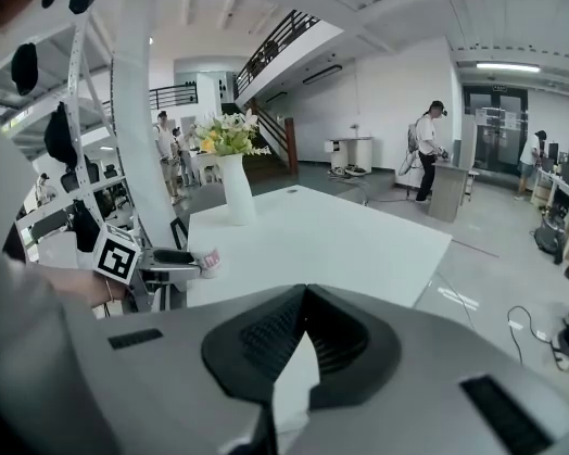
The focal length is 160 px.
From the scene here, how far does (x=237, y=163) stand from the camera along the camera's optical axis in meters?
0.498

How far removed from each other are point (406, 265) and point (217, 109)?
133.65 inches

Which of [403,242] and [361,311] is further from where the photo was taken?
[403,242]

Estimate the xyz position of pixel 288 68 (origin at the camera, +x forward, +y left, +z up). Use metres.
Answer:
(2.490, 0.033, 3.251)

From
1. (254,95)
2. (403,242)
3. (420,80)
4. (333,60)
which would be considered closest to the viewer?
(403,242)

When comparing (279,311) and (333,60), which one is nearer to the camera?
(279,311)

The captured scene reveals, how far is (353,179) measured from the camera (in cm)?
270.1

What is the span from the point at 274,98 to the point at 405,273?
572.6 centimetres

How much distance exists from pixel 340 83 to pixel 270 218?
4059 millimetres

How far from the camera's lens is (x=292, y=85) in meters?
3.562

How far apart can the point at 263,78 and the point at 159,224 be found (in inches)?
170.32

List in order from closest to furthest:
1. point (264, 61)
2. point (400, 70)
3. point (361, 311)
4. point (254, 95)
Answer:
point (361, 311), point (400, 70), point (264, 61), point (254, 95)

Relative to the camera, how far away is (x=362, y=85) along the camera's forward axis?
7.805 ft

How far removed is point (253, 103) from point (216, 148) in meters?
5.207

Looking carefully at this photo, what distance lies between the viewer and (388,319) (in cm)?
5.6

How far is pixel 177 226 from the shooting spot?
1.142 metres

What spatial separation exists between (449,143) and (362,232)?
3.040 metres

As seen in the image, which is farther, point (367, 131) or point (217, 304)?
point (367, 131)

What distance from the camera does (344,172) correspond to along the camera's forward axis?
3.026 m

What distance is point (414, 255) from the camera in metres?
0.303

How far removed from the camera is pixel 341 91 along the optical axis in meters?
2.809

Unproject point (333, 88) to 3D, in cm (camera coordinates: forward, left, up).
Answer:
(291.7, -107.9, 325.3)

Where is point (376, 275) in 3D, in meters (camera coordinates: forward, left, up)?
(0.288, -0.176, -0.098)
